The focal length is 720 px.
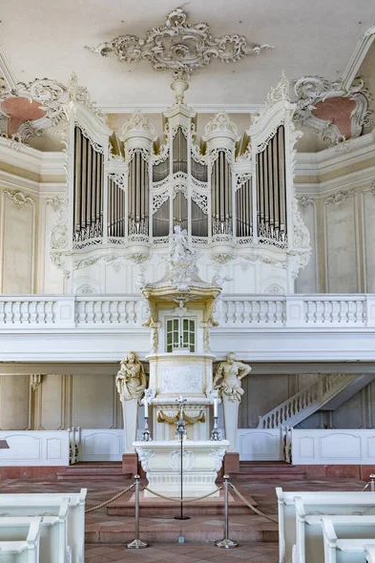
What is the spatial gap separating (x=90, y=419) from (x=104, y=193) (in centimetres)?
558

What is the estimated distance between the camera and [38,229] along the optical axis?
18093 millimetres

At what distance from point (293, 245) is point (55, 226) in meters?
4.85

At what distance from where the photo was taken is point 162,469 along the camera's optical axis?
9.96 metres

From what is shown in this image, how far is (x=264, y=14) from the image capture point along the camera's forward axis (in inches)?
550

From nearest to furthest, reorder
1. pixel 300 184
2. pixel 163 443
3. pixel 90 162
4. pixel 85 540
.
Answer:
pixel 85 540
pixel 163 443
pixel 90 162
pixel 300 184

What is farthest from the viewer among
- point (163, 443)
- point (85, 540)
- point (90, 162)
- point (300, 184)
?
point (300, 184)

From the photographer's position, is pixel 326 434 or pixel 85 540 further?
pixel 326 434

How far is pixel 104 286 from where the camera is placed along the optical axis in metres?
14.7

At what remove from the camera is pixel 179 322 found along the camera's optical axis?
1147 centimetres

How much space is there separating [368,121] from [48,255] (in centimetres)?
859

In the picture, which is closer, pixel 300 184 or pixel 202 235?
pixel 202 235

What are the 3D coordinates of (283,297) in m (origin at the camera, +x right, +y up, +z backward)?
(1.75, -0.29, -12.99)

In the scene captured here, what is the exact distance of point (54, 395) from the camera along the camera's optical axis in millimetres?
17182

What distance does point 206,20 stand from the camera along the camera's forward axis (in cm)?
1424

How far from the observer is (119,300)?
1298cm

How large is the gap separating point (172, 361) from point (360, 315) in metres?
3.96

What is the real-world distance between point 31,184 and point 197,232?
5396 mm

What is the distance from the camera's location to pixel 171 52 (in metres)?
15.3

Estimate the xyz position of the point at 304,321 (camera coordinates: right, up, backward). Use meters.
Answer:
(2.13, -0.72, -12.95)

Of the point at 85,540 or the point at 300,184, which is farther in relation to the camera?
the point at 300,184

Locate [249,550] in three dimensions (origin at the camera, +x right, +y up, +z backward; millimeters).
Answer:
(677, -2930, -7797)

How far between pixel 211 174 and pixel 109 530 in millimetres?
8631
